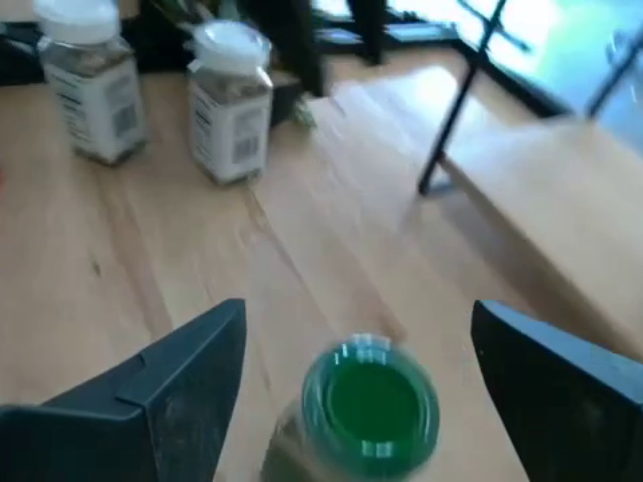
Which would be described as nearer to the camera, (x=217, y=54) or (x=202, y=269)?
(x=217, y=54)

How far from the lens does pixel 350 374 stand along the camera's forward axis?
139 mm

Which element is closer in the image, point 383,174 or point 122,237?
point 122,237

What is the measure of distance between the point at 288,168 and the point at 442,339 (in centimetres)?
18.3

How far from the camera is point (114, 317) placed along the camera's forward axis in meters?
0.250

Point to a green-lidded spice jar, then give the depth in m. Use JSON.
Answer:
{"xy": [369, 400], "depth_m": 0.135}

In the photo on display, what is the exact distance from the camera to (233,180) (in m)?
0.332

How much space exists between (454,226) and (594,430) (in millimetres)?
298

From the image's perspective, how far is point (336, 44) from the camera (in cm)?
50.7

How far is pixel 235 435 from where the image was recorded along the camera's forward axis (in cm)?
22.0

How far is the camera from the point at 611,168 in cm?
36.9

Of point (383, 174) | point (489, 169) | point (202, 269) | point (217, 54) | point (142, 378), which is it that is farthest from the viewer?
point (383, 174)

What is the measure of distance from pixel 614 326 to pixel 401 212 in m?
0.164

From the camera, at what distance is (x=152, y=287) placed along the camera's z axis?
10.52 inches

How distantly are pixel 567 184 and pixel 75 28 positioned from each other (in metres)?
0.359

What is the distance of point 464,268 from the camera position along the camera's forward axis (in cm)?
32.5

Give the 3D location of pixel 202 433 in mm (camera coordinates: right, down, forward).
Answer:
(-21, 35, 78)

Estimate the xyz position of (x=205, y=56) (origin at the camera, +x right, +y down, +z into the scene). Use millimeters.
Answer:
(-71, -112, 263)
